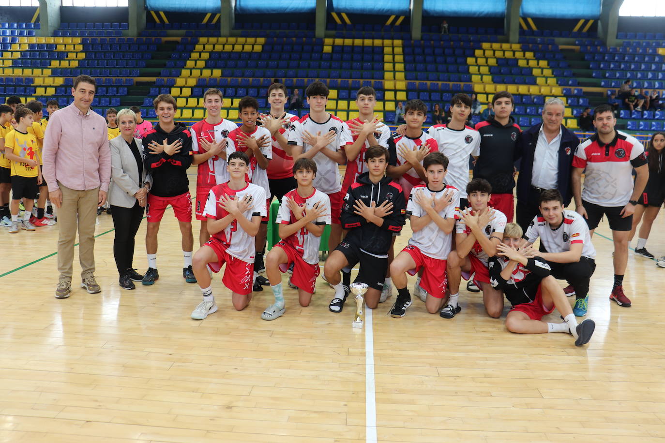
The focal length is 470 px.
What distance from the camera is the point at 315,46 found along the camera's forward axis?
21000 mm

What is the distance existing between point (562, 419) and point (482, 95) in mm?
16735

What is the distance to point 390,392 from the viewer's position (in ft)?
9.54

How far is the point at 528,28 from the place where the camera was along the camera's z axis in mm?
22641

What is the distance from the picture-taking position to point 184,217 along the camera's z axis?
485cm

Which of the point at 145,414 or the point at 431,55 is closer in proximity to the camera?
the point at 145,414

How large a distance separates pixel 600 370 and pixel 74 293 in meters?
4.49

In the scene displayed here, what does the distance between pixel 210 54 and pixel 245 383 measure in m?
20.3

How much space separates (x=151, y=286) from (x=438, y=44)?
1972 centimetres

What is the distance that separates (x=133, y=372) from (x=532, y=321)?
3.05m

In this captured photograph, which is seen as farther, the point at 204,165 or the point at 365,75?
the point at 365,75

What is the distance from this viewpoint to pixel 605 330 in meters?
3.96

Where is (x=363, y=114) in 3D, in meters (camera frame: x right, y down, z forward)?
(0.30, -1.06, 4.65)

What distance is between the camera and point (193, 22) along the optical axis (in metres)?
23.2

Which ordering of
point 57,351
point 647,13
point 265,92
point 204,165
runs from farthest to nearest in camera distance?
point 647,13 > point 265,92 > point 204,165 > point 57,351

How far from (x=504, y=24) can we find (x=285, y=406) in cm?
2375

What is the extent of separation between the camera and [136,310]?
13.6 feet

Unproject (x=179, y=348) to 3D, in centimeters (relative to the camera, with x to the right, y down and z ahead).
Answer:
(-111, 93, 345)

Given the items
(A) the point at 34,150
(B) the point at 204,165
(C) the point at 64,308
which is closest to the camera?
(C) the point at 64,308

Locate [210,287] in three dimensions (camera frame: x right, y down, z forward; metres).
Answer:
(-1.06, 0.57, 4.11)

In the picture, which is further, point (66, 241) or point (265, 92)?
point (265, 92)

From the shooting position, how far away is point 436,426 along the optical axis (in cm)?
258

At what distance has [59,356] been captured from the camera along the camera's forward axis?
328 centimetres
